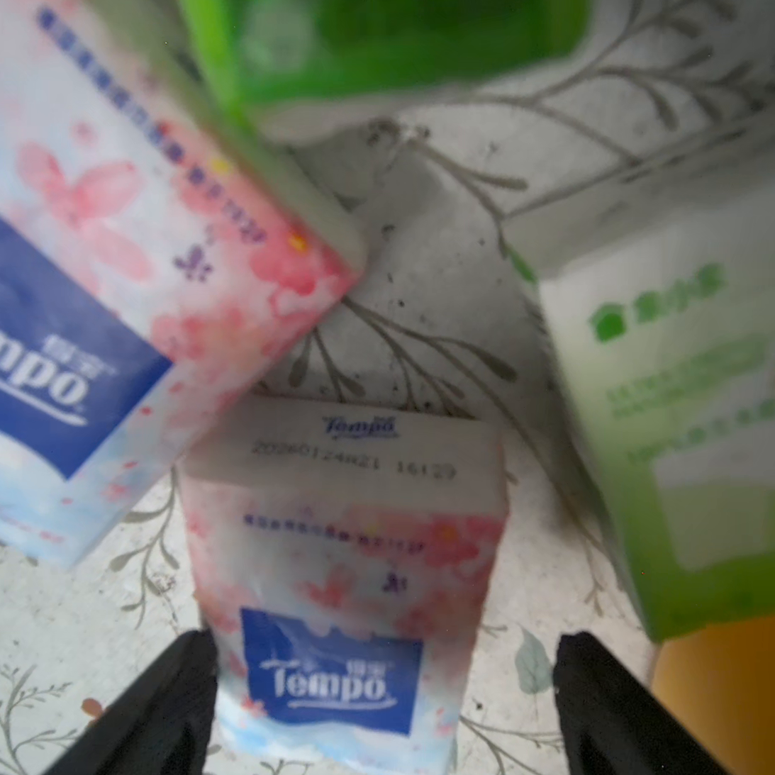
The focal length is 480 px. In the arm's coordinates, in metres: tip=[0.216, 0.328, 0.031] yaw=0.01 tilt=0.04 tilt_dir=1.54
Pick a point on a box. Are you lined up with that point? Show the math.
Box: at (344, 506)
Spot straight below the gripper: (394, 655)
Offset right in the picture ≈ -0.008 m
Offset up in the picture ≈ 0.037 m
Picture right, in the arm's axes = (cos(yaw), sin(yaw)) = (cos(0.01), sin(0.01)) = (1.000, 0.010)
Picture up, in the arm's axes = (-sin(yaw), cos(yaw)) = (-0.010, 1.000)
Move = offset right · picture right + offset up · picture up = -0.008 · (1.000, 0.010) + 0.037 · (-0.010, 1.000) = (-0.008, 0.037) m
New position = tip + move = (0.216, 0.328) + (-0.008, 0.037) = (0.208, 0.365) m
Length of the move = √((-0.008)² + 0.037²) = 0.038 m
Lined up (within 0.02 m)? 0.038 ≥ 0.02, so no
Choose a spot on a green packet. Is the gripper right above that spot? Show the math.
Green packet: at (764, 284)
Spot straight below the gripper: (394, 655)
Offset right in the picture ≈ 0.047 m
Offset up in the picture ≈ 0.072 m
Picture right, in the arm's axes = (cos(yaw), sin(yaw)) = (cos(0.01), sin(0.01)) = (1.000, 0.010)
Picture up, in the arm's axes = (-sin(yaw), cos(yaw)) = (-0.010, 1.000)
Move = offset right · picture right + offset up · picture up = 0.047 · (1.000, 0.010) + 0.072 · (-0.010, 1.000) = (0.046, 0.072) m
New position = tip + move = (0.216, 0.328) + (0.046, 0.072) = (0.262, 0.400) m
Length of the move = √(0.046² + 0.072²) = 0.085 m
Lined up (within 0.02 m)? 0.085 ≥ 0.02, so no
